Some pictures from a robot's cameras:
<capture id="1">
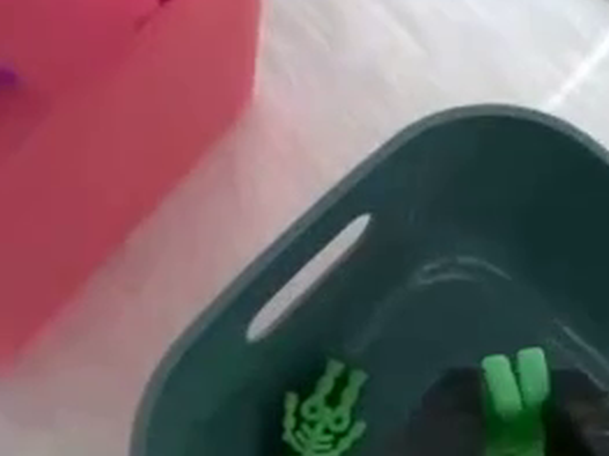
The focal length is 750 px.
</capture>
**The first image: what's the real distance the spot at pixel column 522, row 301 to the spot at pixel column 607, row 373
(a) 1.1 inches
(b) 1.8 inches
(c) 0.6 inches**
a

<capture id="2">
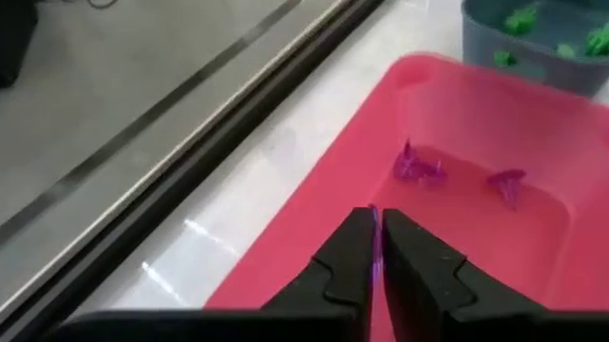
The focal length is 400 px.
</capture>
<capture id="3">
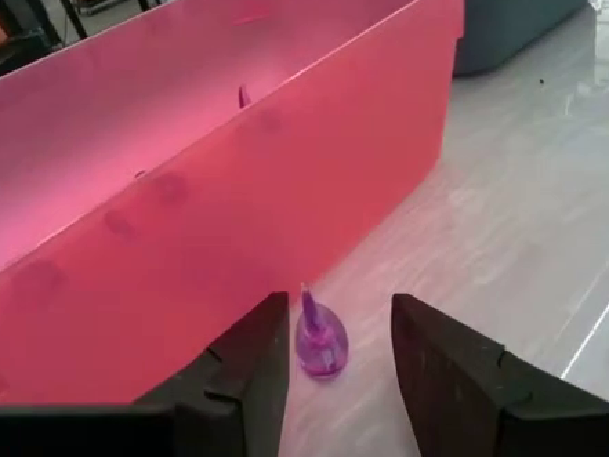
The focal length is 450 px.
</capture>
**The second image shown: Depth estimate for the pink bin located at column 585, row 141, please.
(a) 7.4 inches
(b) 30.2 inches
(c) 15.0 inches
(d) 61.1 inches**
a

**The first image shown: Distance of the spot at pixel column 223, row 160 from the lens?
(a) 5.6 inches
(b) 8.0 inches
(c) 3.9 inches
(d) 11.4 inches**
b

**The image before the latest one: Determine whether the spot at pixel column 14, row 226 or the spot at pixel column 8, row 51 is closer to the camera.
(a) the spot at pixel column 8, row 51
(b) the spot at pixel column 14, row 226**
b

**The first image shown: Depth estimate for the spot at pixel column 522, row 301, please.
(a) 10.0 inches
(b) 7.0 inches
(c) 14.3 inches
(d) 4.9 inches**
b

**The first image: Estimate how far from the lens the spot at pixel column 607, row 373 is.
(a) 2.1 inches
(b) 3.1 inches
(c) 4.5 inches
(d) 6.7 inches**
d

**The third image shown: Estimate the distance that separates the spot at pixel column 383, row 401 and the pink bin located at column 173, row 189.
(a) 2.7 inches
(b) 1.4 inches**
a

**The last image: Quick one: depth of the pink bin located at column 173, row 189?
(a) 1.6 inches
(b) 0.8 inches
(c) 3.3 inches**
c

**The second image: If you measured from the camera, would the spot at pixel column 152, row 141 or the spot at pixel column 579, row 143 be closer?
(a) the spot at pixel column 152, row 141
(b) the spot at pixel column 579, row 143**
b

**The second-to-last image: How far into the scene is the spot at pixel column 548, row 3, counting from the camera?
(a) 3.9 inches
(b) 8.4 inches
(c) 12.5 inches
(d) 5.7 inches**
c

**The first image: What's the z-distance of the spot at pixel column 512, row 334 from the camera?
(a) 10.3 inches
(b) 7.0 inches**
b

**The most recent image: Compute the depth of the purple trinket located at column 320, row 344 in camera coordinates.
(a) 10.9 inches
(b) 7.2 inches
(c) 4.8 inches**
c

